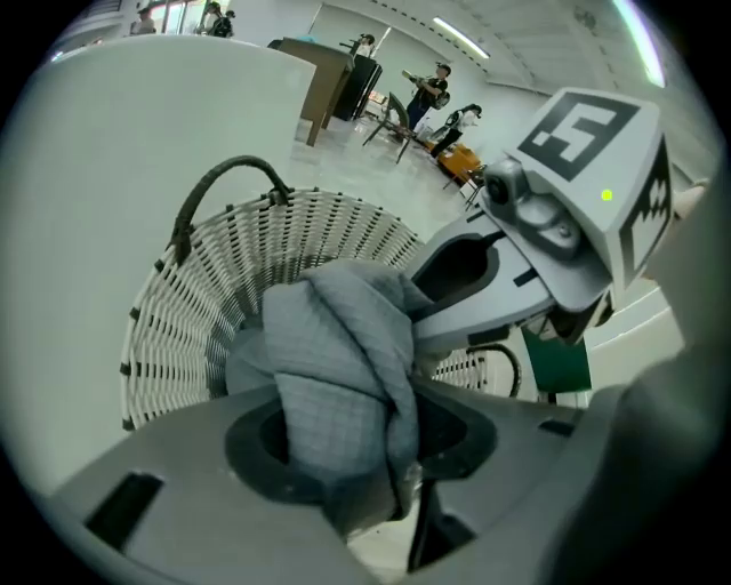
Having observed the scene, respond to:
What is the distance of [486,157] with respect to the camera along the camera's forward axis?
237.5cm

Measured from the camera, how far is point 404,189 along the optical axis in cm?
136.3

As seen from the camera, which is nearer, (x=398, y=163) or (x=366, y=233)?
(x=366, y=233)

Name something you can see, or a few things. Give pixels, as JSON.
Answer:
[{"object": "wooden cabinet", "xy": [323, 86]}]

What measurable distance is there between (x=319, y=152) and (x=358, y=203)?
1302mm

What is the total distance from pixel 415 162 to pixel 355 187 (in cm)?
170.0

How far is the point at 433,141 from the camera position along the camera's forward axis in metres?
2.839

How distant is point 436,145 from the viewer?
2.638 metres

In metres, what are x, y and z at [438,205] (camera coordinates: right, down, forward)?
(0.751, -0.861, 1.522)

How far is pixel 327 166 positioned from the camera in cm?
102.7

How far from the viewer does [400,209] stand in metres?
1.140

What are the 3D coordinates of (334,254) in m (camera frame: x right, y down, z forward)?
(-0.055, -0.072, 0.324)

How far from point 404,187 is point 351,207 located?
142.4cm

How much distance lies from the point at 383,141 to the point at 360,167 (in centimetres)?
140.8

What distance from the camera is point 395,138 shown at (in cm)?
242.4

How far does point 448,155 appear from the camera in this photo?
2.449 m
